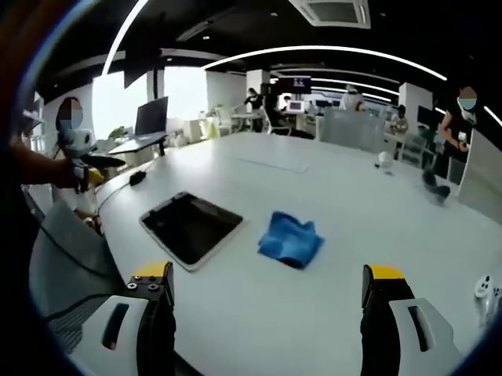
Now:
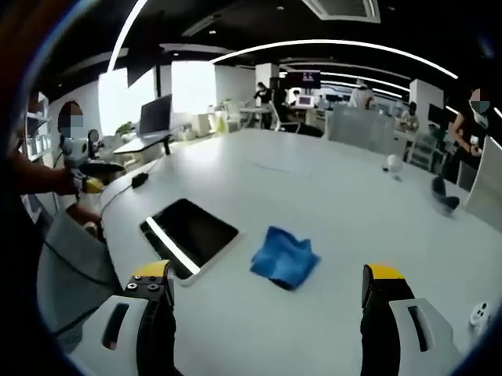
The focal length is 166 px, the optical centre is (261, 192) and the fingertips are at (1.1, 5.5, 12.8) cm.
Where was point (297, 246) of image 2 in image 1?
[302, 228]
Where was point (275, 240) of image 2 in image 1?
[280, 224]
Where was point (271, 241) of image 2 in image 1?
[276, 225]
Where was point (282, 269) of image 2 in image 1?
[290, 248]
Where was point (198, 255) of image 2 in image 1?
[203, 242]
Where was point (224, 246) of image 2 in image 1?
[229, 232]
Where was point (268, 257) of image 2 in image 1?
[274, 239]
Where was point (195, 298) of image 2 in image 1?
[201, 284]
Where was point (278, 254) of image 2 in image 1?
[284, 236]
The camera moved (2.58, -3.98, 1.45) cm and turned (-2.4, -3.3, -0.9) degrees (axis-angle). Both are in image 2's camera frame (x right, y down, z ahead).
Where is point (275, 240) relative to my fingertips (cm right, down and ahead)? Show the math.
In image 1: (280, 224)
Lens distortion: small
Without the rotation = (280, 224) rotated by (2.4, 3.3, 0.9) degrees = (289, 217)
Disparity in y = 217 − 240 = -23 px
Pixels from centre = 217 − 192 = 25 px
Depth = (focal length × move down − pixels from centre × move ahead) ÷ disparity = (166 × (-3.98) − 25 × 1.45) ÷ (-23) = (-660.68 − 36.25) ÷ (-23) = -696.93 ÷ (-23) = 30.3 cm
Right of the camera ≈ 2.7 cm
Down from the camera ≈ 9.2 cm
Offset = (right, down, depth) − fingertips = (2.7, 9.2, 30.3) − (1.1, 5.5, 12.8) = (1.6, 3.7, 17.5) cm
If I closed now, would that point be between the fingertips? no
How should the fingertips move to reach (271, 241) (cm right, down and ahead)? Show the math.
In image 1: (276, 225)
Lens distortion: small
Without the rotation = (276, 225) rotated by (2.4, 3.3, 0.9) degrees = (285, 218)
Disparity in y = 218 − 241 = -23 px
Pixels from centre = 218 − 192 = 26 px
Depth = (focal length × move down − pixels from centre × move ahead) ÷ disparity = (166 × (-3.98) − 26 × 1.45) ÷ (-23) = (-660.68 − 37.7) ÷ (-23) = -698.38 ÷ (-23) = 30.4 cm
Right of the camera ≈ 2.0 cm
Down from the camera ≈ 9.4 cm
Offset = (right, down, depth) − fingertips = (2.0, 9.4, 30.4) − (1.1, 5.5, 12.8) = (0.9, 3.9, 17.6) cm
If I closed now, would that point be between the fingertips? no
